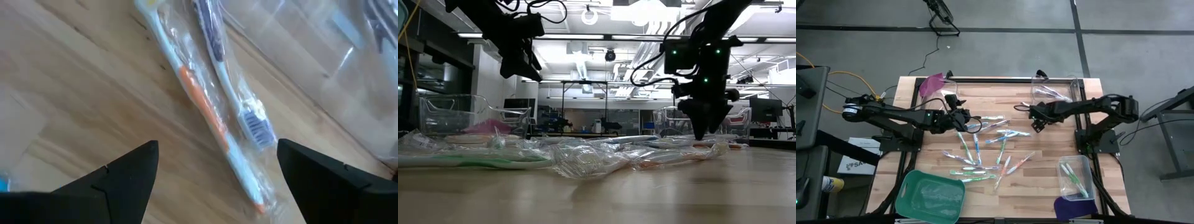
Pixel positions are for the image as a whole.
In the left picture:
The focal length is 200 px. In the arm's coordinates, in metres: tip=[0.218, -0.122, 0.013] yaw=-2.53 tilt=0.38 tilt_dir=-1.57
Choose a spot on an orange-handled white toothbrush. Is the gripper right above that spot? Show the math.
Orange-handled white toothbrush: at (212, 115)
Where the gripper would land: (209, 137)
Error right in the picture ≈ 0.001 m
Error up in the picture ≈ 0.015 m
Picture right, in the arm's axes = (cos(yaw), sin(yaw)) = (cos(-2.53), sin(-2.53)) = (-0.819, -0.574)
Picture up, in the arm's axes = (-sin(yaw), cos(yaw)) = (0.574, -0.819)
Move = error right * picture right + error up * picture up = 0.001 * (-0.819, -0.574) + 0.015 * (0.574, -0.819) = (0.008, -0.013) m
New position = tip + move = (0.218, -0.122) + (0.008, -0.013) = (0.226, -0.135) m
Distance to move = sqrt(0.008^2 + (-0.013)^2) = 0.015 m
Lined up (within 0.02 m)? 0.015 < 0.02, so yes
